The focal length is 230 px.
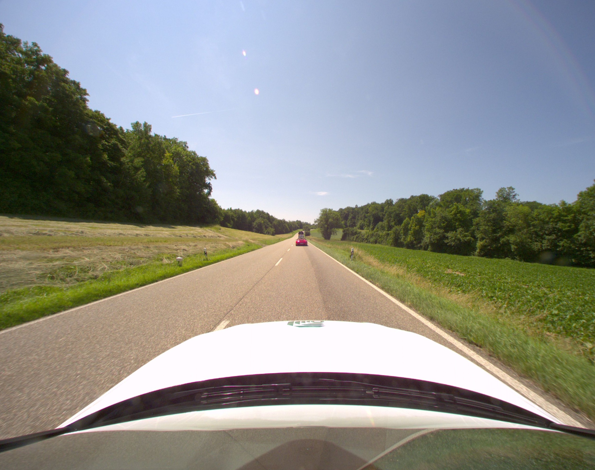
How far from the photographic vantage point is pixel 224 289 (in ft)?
21.7

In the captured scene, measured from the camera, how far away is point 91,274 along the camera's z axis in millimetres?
8835

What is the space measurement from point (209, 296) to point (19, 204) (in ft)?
87.8

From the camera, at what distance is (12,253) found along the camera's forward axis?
802 cm

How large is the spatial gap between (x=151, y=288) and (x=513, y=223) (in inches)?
2954

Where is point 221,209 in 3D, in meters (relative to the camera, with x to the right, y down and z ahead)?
(-25.32, -8.55, 76.41)

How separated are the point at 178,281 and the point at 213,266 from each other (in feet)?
13.4

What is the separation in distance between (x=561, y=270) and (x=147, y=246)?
186 ft

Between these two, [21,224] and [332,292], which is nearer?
[332,292]

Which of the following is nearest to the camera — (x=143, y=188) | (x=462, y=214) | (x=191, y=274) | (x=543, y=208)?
(x=191, y=274)

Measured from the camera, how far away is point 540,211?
5030 centimetres

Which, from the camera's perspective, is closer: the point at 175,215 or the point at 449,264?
the point at 449,264

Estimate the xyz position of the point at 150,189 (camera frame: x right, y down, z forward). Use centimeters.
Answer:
(-2718, -836, 4247)

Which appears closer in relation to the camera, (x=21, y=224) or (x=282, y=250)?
(x=21, y=224)

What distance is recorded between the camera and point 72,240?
467 inches

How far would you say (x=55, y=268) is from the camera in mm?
8110

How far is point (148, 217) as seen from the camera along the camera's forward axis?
138ft

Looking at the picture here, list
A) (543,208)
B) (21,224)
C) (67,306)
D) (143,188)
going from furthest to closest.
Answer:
(543,208), (143,188), (21,224), (67,306)

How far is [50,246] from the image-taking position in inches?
383

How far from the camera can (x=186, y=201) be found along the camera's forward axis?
78767mm

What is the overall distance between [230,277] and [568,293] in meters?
23.8

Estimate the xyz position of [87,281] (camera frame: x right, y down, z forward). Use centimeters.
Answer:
(-752, 167, 827)

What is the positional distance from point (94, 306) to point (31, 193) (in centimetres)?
2832
